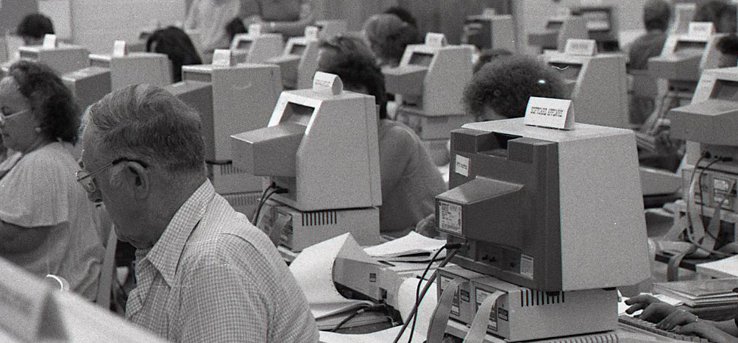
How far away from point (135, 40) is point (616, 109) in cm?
528

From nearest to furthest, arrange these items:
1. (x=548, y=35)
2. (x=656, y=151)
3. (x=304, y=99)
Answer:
(x=304, y=99) → (x=656, y=151) → (x=548, y=35)

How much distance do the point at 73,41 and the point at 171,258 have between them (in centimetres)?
821

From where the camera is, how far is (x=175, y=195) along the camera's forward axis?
6.48 ft

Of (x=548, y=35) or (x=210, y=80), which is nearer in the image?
(x=210, y=80)

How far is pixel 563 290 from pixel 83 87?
3.40 metres

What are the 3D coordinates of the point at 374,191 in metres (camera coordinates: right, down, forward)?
(0.02, 0.05, 3.35)

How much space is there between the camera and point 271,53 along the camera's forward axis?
732cm

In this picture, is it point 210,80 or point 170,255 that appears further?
point 210,80

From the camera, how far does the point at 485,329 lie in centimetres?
213

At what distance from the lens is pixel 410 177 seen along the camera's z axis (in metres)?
3.84

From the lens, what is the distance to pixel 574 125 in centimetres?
218

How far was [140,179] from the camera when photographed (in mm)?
1975

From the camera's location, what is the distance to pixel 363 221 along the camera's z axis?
334 centimetres

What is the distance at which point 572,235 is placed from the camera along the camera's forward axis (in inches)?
81.1

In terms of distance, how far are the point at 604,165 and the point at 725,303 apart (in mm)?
840

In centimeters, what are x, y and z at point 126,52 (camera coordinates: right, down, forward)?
(-104, -51, 559)

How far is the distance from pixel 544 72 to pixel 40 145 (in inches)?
55.0

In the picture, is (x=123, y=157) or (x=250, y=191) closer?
(x=123, y=157)

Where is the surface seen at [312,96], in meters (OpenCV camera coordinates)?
(-0.15, -0.20, 3.38)

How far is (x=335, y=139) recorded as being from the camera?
3281mm

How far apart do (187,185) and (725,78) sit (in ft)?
7.51

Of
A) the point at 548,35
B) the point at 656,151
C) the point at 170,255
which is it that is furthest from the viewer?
the point at 548,35
